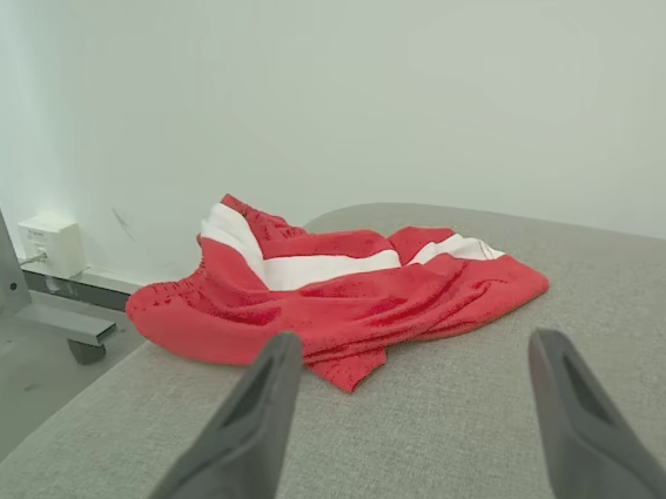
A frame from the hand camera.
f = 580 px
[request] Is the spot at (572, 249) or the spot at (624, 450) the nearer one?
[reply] spot at (624, 450)
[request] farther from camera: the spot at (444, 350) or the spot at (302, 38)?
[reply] spot at (302, 38)
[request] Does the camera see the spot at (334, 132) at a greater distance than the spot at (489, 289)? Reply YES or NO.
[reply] YES
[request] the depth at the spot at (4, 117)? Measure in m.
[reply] 0.96
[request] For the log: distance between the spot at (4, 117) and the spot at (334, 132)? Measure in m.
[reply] 0.53
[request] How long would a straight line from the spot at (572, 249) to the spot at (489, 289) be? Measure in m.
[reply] 0.12
